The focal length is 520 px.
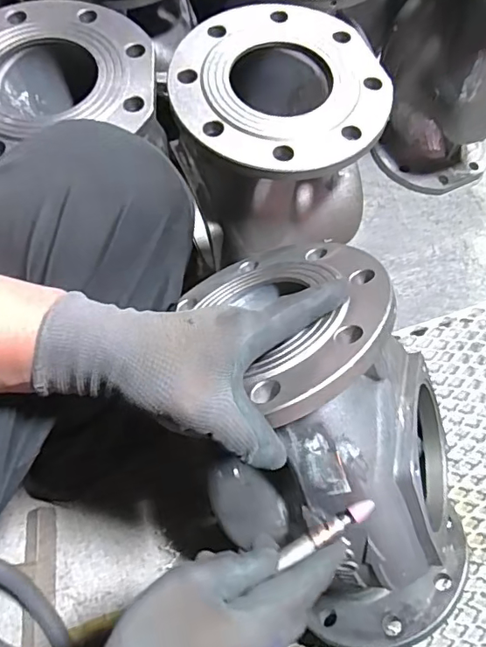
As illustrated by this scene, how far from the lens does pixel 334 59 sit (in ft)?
1.683

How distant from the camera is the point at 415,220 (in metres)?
0.865

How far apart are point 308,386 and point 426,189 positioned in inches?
26.58

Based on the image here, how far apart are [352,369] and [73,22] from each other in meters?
0.450

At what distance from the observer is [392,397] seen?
410 millimetres

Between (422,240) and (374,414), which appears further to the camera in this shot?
(422,240)

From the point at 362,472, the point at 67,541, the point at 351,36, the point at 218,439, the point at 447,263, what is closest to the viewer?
the point at 218,439

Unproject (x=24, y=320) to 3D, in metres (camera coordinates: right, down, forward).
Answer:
(-0.119, -0.002, 0.294)

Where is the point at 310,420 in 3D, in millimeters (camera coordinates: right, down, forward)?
(49, 69, 370)

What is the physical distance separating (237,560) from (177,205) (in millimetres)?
241

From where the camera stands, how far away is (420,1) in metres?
0.689

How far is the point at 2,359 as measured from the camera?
0.296 meters

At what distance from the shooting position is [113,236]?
13.24 inches

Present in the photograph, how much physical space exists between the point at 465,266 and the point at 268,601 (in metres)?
0.678

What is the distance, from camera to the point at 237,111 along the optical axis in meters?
0.485

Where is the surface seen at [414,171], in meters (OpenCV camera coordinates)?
(0.300, -0.264, 0.887)

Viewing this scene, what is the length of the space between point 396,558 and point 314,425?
137 millimetres

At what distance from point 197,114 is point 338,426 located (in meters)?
0.306

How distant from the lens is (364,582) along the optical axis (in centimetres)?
41.6

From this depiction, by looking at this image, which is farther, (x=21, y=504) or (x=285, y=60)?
(x=21, y=504)

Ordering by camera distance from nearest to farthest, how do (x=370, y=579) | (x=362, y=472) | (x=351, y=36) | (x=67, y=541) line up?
(x=362, y=472) < (x=370, y=579) < (x=351, y=36) < (x=67, y=541)

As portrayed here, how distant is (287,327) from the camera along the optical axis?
0.340 metres
